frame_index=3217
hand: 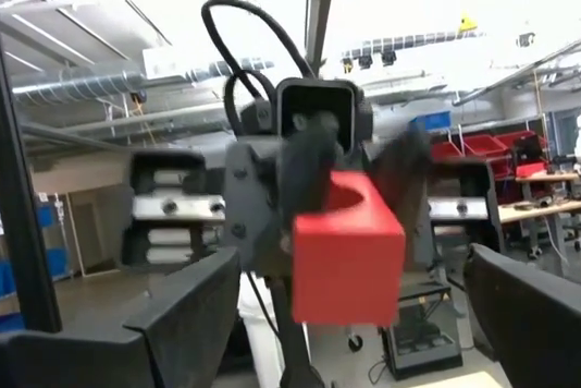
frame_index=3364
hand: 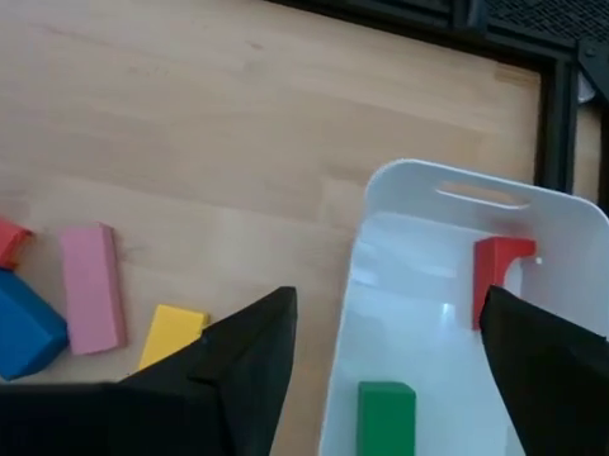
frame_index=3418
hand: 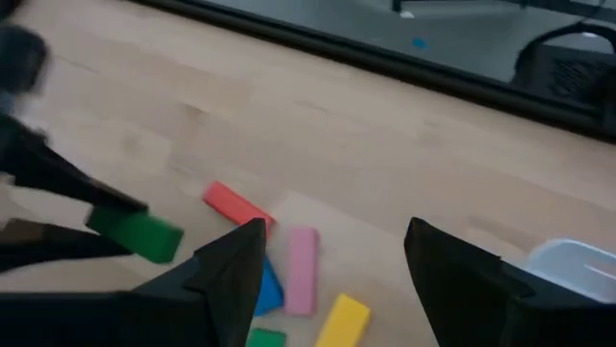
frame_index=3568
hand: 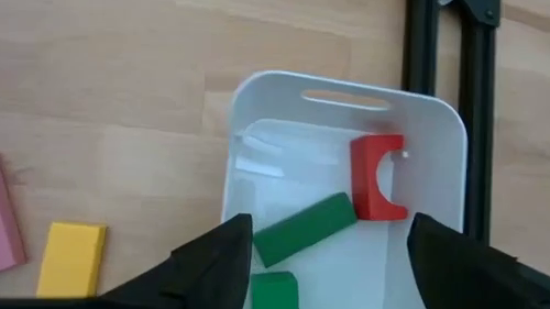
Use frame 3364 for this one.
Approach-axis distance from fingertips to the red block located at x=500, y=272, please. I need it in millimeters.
About 137 mm.
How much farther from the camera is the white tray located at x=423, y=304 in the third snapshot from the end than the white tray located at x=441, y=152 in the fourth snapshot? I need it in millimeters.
50 mm.
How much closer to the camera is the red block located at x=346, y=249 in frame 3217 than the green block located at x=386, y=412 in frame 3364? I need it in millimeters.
136 mm.
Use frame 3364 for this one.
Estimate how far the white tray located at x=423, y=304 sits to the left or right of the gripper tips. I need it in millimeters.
Right: 35 mm.
